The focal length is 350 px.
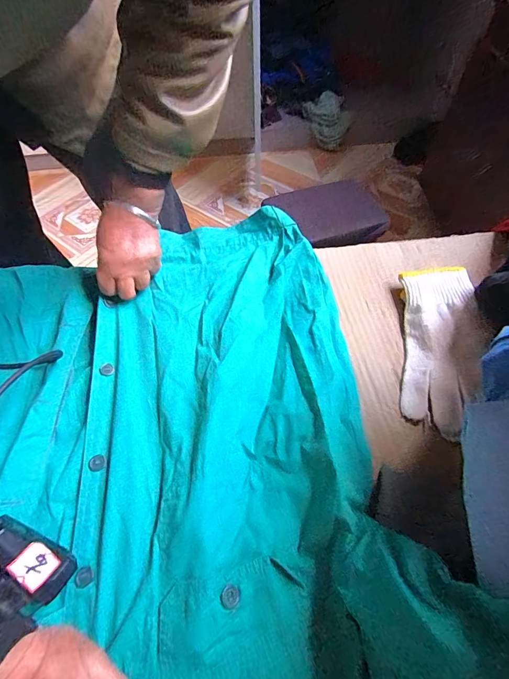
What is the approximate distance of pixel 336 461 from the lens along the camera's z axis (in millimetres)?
300

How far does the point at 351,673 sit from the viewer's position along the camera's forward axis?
0.248m

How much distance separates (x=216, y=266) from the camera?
45.6 cm

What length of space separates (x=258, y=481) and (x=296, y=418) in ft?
0.221

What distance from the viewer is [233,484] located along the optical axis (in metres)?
0.320

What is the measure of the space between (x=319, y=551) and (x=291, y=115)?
1.702 metres

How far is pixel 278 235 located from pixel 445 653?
427 millimetres

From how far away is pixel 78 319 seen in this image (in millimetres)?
424

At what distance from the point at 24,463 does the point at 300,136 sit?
1630mm

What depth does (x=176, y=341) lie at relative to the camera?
1.319ft

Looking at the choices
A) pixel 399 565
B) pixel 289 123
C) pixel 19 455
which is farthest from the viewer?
pixel 289 123

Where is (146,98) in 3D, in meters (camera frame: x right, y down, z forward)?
(-0.096, -0.214, 0.315)

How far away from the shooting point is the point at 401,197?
1420 mm

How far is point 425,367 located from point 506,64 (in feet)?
3.268

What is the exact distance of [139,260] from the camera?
0.405m

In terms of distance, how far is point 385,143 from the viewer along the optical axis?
1.478 m

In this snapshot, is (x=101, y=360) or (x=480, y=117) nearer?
(x=101, y=360)

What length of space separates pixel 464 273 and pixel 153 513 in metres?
0.439

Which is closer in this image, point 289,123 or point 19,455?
point 19,455

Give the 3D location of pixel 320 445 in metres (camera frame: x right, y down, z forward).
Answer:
(0.058, 0.092, 0.308)

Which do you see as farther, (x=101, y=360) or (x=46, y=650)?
(x=101, y=360)

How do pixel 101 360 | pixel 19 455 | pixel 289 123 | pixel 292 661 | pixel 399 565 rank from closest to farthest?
pixel 399 565
pixel 292 661
pixel 19 455
pixel 101 360
pixel 289 123

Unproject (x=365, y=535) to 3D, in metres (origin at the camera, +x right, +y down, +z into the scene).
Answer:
(0.084, 0.148, 0.267)
